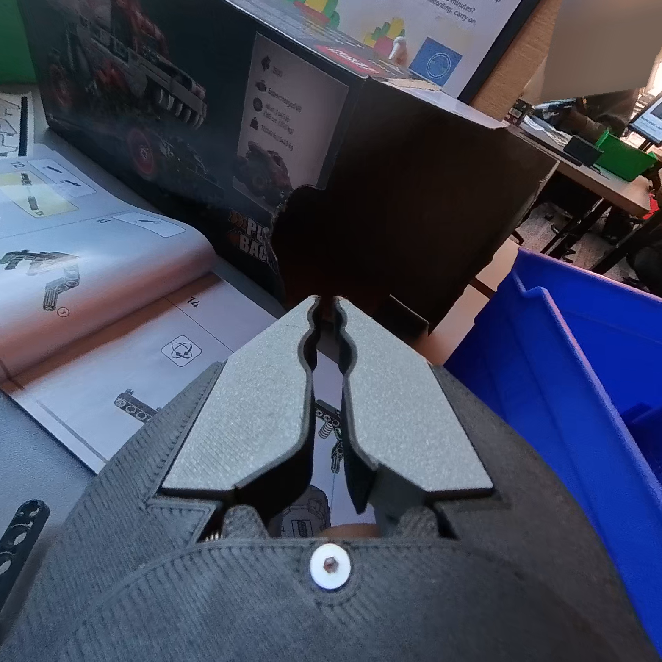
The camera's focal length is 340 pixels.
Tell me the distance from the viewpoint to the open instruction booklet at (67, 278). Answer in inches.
Roughly 6.5 inches from the viewpoint.
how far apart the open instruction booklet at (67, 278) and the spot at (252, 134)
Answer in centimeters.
The distance is about 11.9 centimeters.
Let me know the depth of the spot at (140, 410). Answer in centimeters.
It's 16.2 centimeters away.
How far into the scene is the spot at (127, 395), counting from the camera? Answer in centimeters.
About 16.4 centimeters.
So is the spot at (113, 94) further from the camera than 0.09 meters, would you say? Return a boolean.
true
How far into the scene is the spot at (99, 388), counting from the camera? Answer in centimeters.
It's roughly 16.2 centimeters from the lens.
